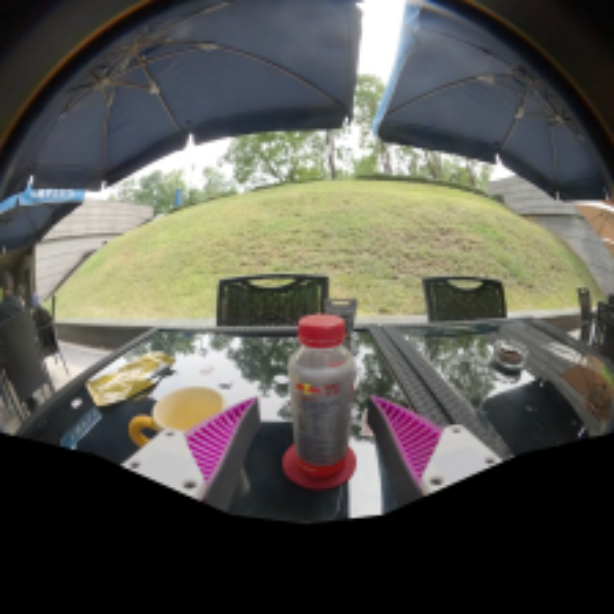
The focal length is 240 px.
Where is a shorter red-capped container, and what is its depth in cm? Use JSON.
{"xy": [322, 371], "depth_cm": 19.1}
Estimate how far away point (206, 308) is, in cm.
299.7
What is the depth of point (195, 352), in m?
0.587
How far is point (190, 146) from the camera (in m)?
1.427
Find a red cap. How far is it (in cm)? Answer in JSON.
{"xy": [322, 330], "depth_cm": 19.3}
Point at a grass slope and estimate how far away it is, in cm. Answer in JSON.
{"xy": [374, 242], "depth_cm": 349.2}
